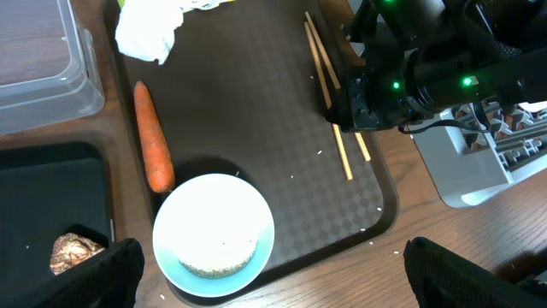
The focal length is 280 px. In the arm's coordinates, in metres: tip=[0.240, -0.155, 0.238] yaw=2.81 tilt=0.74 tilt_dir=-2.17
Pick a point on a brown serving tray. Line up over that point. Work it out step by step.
Brown serving tray: at (234, 88)
Going straight down, the gripper lands at: (225, 234)
Error right in the picture ≈ 0.003 m
Error up in the picture ≈ 0.185 m
Picture right, in the arm's axes = (cos(yaw), sin(yaw)) = (cos(2.81), sin(2.81)) = (-0.946, 0.326)
Picture up, in the arm's axes = (-sin(yaw), cos(yaw)) = (-0.326, -0.946)
Move = error right × picture right + error up × picture up = 0.003 × (-0.946, 0.326) + 0.185 × (-0.326, -0.946) = (-0.063, -0.174) m
Goal = tip + move = (0.240, -0.155) + (-0.063, -0.174) = (0.177, -0.329) m
Length of the move = √((-0.063)² + (-0.174)²) = 0.185 m
Lined up to begin with (within 0.02 m)? 0.185 ≥ 0.02, so no
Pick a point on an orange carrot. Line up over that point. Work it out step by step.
Orange carrot: at (158, 163)
Going straight down, the gripper lands at: (225, 234)
Error right in the picture ≈ -0.077 m
Error up in the picture ≈ 0.074 m
Picture right, in the arm's axes = (cos(yaw), sin(yaw)) = (cos(2.81), sin(2.81)) = (-0.946, 0.326)
Picture up, in the arm's axes = (-sin(yaw), cos(yaw)) = (-0.326, -0.946)
Move = error right × picture right + error up × picture up = -0.077 × (-0.946, 0.326) + 0.074 × (-0.326, -0.946) = (0.049, -0.095) m
Goal = tip + move = (0.240, -0.155) + (0.049, -0.095) = (0.289, -0.250) m
Length of the move = √(0.049² + (-0.095)²) = 0.107 m
Lined up to begin with (within 0.02 m)? 0.107 ≥ 0.02, so no
